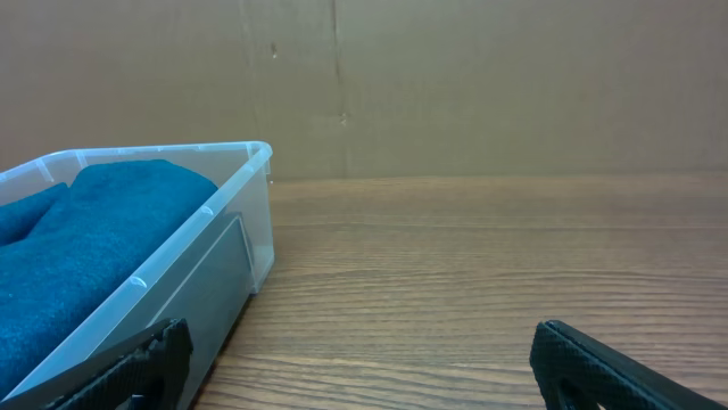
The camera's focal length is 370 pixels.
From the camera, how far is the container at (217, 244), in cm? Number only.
29.9
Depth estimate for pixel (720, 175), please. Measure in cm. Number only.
54.2
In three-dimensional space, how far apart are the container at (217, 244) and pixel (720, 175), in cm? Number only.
69.7
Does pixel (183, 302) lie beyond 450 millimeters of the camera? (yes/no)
No.
